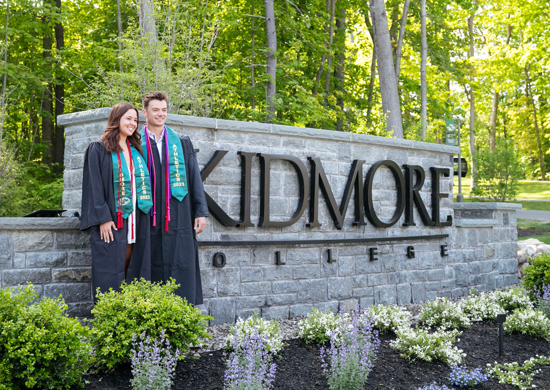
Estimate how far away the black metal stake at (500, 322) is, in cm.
447.3
